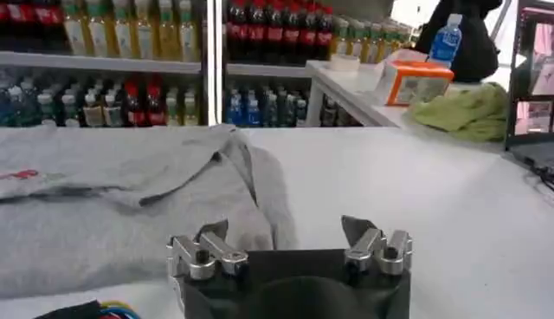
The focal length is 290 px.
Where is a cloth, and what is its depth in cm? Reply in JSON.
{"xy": [468, 113], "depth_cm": 54.0}
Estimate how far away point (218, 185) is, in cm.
32.5
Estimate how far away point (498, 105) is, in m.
0.541
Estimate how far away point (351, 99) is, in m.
0.730
